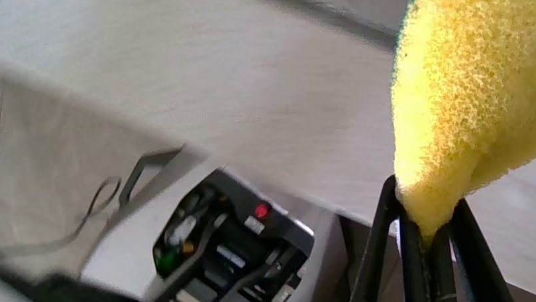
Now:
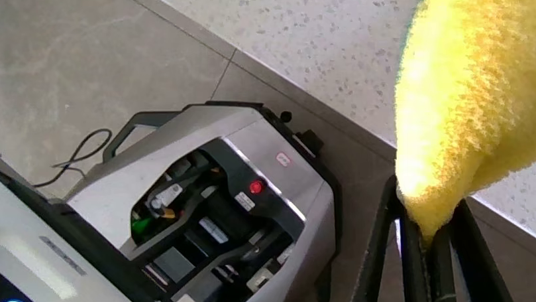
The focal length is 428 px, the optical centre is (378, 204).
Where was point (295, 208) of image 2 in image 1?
[303, 225]
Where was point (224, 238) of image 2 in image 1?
[242, 262]
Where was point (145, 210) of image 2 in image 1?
[165, 246]
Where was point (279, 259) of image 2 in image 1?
[299, 274]
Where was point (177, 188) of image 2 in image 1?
[192, 220]
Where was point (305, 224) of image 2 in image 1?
[314, 238]
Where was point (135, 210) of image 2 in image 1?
[157, 248]
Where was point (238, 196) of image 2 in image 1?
[247, 221]
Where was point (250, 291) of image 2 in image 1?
out of view
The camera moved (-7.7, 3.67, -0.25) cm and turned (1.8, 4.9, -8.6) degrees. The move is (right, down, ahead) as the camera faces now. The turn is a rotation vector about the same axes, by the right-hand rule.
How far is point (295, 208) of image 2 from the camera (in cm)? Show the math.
Match in image 1: (303, 225)
Lens distortion: small
With the camera's turn undone = (303, 225) rotated by (-1.8, -4.9, 8.6) degrees = (261, 225)
Shift in x = 261 - 295 = -34 px
Pixels from centre = 261 - 378 = -117 px
Depth = (focal length × move right - pixels from centre × move ahead) / shift = (428 × (-7.7) - (-117) × (-0.25)) / (-34) = (-3295.6 - 29.25) / (-34) = -3324.85 / (-34) = 97.8 cm
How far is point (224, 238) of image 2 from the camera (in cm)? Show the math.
Match in image 1: (242, 262)
Lens distortion: small
With the camera's turn undone = (242, 262) rotated by (-1.8, -4.9, 8.6) degrees = (191, 253)
Shift in x = 191 - 224 = -33 px
Pixels from centre = 191 - 378 = -187 px
Depth = (focal length × move right - pixels from centre × move ahead) / shift = (428 × (-7.7) - (-187) × (-0.25)) / (-33) = (-3295.6 - 46.75) / (-33) = -3342.35 / (-33) = 101.3 cm
